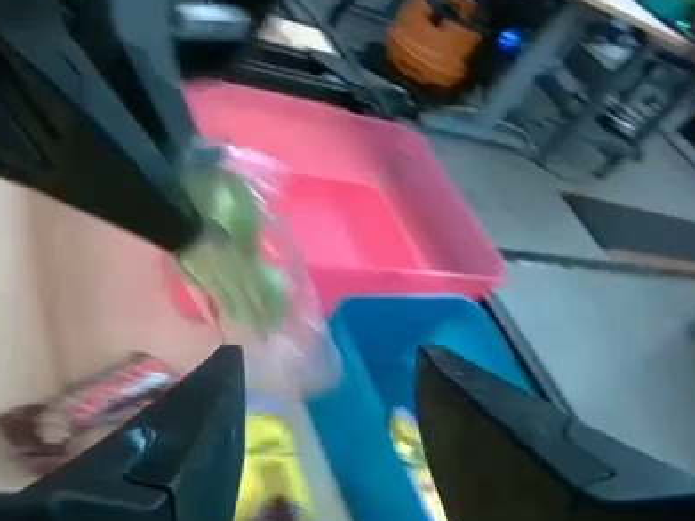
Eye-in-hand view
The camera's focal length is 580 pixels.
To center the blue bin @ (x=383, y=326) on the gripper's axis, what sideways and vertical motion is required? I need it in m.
0.049 m to the right, then 0.108 m down.
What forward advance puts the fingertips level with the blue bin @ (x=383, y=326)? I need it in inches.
9.9 in.
